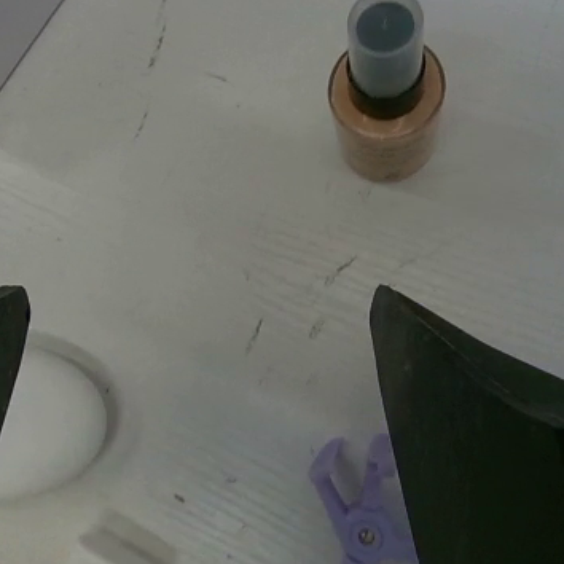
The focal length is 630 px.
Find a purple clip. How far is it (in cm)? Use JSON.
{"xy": [364, 521], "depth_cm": 21.1}
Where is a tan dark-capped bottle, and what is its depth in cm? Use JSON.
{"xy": [387, 86], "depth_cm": 17.8}
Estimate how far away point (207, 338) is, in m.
0.25
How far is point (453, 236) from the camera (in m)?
0.23
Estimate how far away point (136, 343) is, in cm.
25.8
